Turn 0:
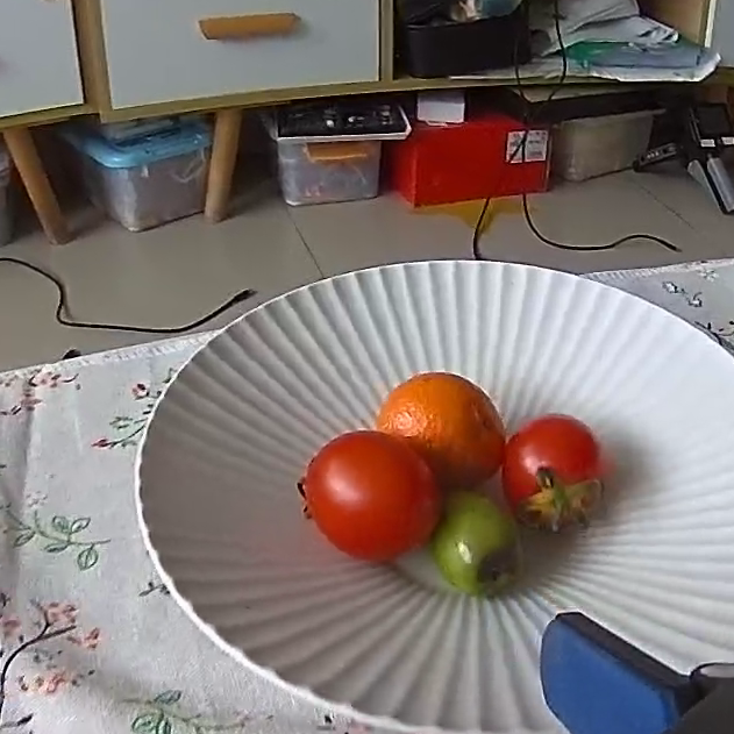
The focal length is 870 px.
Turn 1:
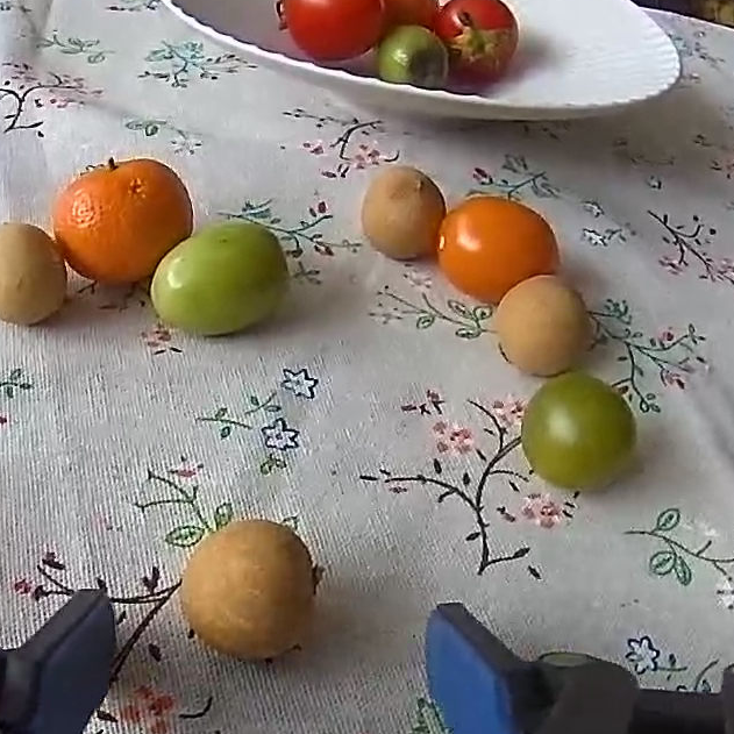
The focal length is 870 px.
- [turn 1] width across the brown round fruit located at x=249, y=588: 25 millimeters
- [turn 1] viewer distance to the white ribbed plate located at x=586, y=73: 312 millimeters
